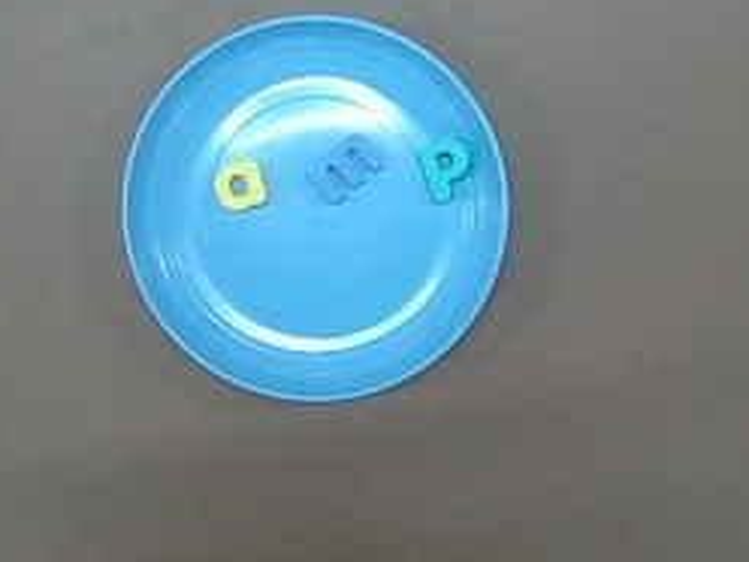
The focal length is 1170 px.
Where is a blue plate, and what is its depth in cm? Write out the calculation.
Position in the image: (315, 179)
Edges: (317, 16), (317, 400)
Apparent size = 400 - 16 = 384 px
Actual size ≈ 19.8 cm
Distance from the camera = focal length × actual size / apparent size = 1170 × 19.8 / 384 = 60.3 cm
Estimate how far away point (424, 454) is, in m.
0.626
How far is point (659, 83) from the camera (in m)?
0.624
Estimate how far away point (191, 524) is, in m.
0.625
